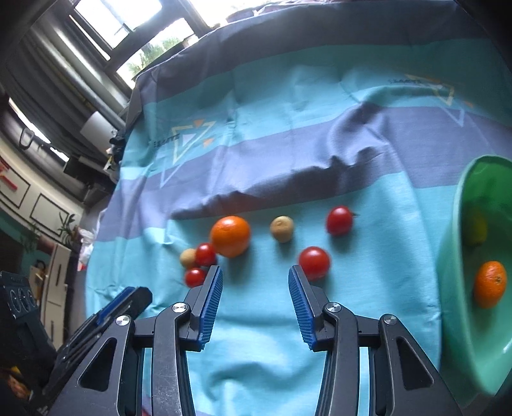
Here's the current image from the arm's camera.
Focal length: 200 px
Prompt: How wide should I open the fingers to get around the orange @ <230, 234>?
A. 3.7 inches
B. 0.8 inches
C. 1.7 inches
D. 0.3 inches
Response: C

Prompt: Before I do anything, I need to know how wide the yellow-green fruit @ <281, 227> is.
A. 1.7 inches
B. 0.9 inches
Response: B

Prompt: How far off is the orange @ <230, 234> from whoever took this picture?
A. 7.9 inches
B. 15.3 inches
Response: A

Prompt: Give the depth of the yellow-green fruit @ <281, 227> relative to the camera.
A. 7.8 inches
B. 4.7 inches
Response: A

